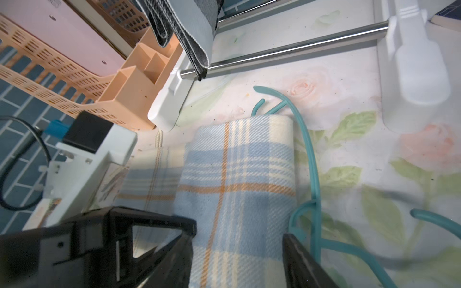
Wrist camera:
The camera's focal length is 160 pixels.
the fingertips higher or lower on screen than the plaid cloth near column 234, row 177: lower
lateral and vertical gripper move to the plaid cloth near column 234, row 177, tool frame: 0.001 m to the right / 0.021 m down
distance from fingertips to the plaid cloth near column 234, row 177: 0.092 m
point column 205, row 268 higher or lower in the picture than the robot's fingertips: lower
